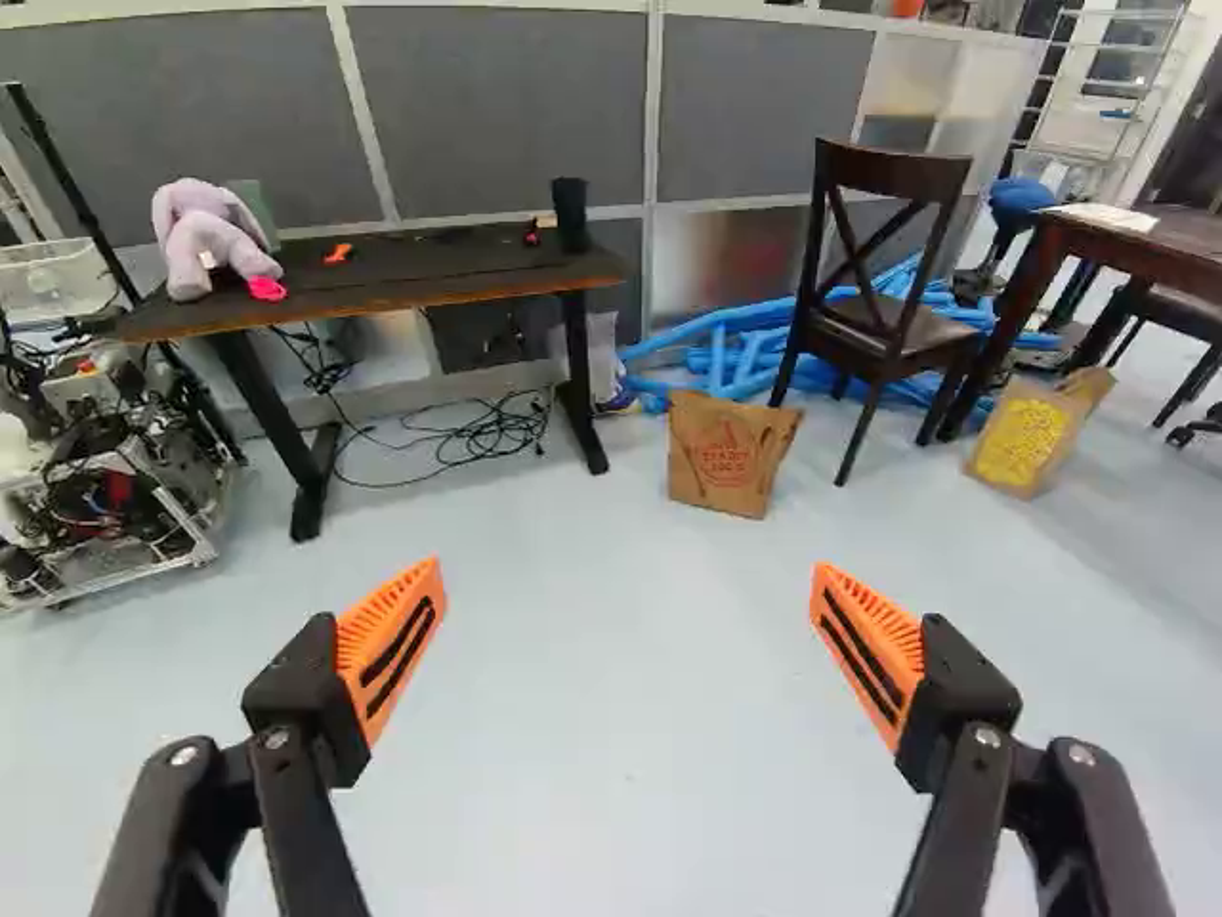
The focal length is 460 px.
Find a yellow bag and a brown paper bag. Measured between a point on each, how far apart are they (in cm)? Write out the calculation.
Yellow bag: at (1032, 434), depth ~ 137.8 cm
Brown paper bag: at (732, 453), depth ~ 132.8 cm
Difference across the image ~ 92.5 cm
Depth difference = 137.8 - 132.8 = 5.0 cm
Distance = sqrt(difference across the image**2 + depth difference**2) = sqrt(92.5**2 + 5.0**2) = 92.6 cm
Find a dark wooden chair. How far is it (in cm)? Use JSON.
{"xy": [879, 325], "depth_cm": 120.1}
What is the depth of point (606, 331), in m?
1.599
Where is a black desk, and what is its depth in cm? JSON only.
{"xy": [432, 279], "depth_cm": 105.7}
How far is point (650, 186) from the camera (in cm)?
157.1
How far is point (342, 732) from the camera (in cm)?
11.6
